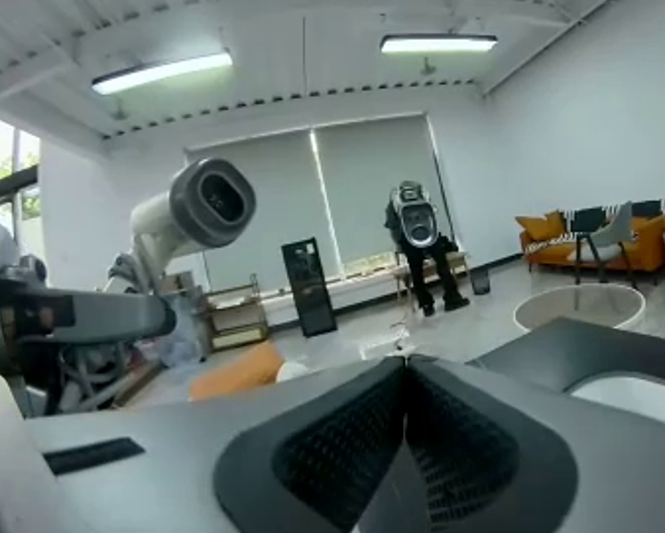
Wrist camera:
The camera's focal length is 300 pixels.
Prompt: I'd like to know the distance between the spot at pixel column 254, row 268 and the spot at pixel column 272, row 299. Answer in m.
Response: 0.50m.

Prompt: How far from the camera would you say the spot at pixel column 632, row 252 is (m)?
Response: 1.62m.

Prompt: Depth of the spot at pixel column 272, row 299 from the viewer (m)?
Response: 3.96m.

Prompt: I need the actual distance from the spot at pixel column 483, row 103 to the spot at pixel column 490, row 6, not the on-screen one. Answer in m.
Response: 2.19m.

Prompt: I want to know how far the spot at pixel column 483, row 103 is from the camera. Answer in m.
Response: 3.69m.

Prompt: I'd like to know which is nearer the camera: the spot at pixel column 490, row 6 or the spot at pixel column 439, row 191.
Response: The spot at pixel column 490, row 6.

Prompt: Distance from the spot at pixel column 439, row 191 to the spot at pixel column 296, row 95 (m)?
Response: 2.43m.

